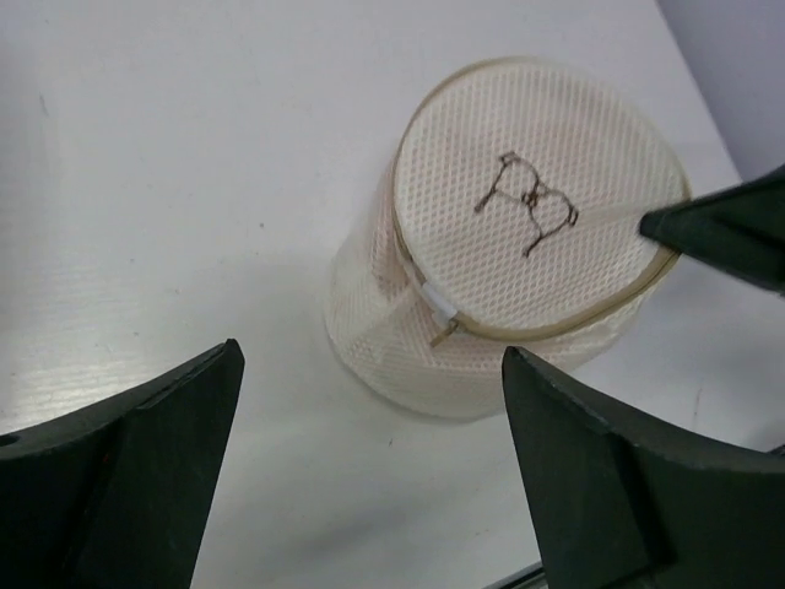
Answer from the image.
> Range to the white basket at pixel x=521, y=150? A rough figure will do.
Approx. 27 cm.
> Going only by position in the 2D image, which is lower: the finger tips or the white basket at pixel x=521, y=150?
The finger tips.
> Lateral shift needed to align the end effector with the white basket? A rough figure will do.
Right by 8 cm.
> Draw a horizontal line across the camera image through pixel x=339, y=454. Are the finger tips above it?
Yes.
